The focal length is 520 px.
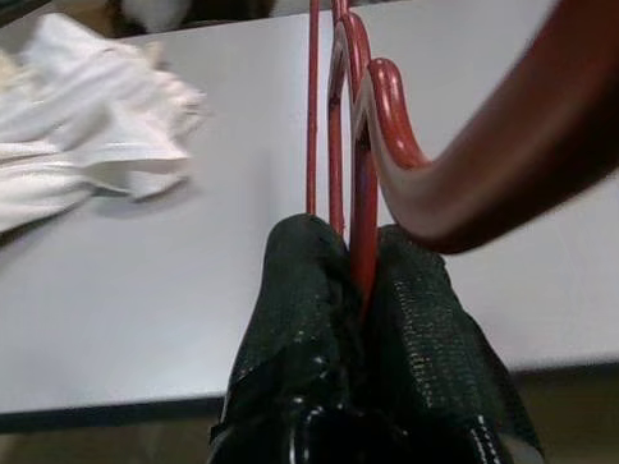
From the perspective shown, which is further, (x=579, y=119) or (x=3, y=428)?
(x=3, y=428)

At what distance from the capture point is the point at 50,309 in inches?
11.80

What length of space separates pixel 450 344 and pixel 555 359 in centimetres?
19.4

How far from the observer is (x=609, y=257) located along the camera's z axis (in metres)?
0.274

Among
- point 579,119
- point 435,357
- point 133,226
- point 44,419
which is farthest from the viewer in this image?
point 133,226

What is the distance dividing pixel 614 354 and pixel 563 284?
4.5cm

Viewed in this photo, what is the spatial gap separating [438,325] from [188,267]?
266 millimetres

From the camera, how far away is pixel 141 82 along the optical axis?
1.452 feet

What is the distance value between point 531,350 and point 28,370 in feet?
0.802

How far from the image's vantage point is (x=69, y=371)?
0.260 metres

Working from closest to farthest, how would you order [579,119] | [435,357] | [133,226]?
[579,119] < [435,357] < [133,226]

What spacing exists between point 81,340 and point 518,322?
0.732ft

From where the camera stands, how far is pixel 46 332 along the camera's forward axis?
0.285 metres

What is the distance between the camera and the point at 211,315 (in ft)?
0.916

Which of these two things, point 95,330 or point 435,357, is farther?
point 95,330

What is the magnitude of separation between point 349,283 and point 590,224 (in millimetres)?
275

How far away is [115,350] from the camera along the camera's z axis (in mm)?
267

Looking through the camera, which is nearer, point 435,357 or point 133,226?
point 435,357

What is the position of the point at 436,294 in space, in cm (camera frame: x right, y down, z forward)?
(1.7, 0.8, 6.9)

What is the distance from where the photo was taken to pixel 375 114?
71mm

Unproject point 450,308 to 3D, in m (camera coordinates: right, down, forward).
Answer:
(0.018, 0.010, 0.068)

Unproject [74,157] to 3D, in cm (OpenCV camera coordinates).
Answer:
(-18.5, -5.8, 40.1)

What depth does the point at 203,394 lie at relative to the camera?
0.240 m
